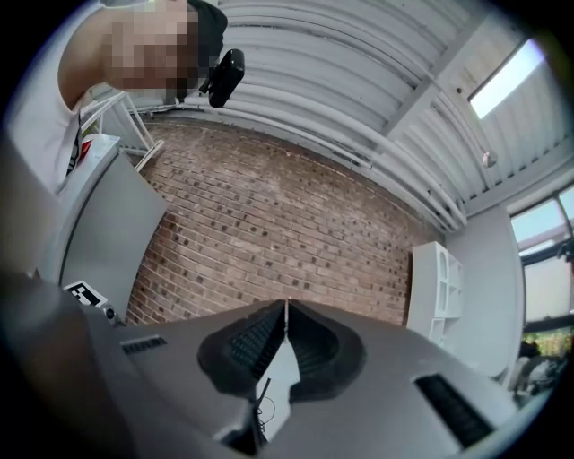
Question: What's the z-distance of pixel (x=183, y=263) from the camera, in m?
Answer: It's roughly 0.708 m from the lens.

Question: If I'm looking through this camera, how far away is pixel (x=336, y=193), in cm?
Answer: About 113.9 cm from the camera.

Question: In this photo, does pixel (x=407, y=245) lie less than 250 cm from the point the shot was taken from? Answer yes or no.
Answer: yes

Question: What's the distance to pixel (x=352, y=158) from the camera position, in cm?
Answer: That's 115.5 cm.

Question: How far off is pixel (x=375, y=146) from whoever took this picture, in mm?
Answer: 1128 mm from the camera.

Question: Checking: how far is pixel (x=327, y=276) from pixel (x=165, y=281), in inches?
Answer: Best guess: 42.0 in.

